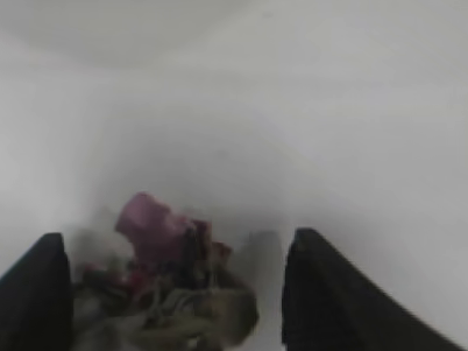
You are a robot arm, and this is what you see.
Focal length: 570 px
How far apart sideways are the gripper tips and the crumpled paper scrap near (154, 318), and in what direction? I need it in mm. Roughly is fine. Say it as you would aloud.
Left four millimetres
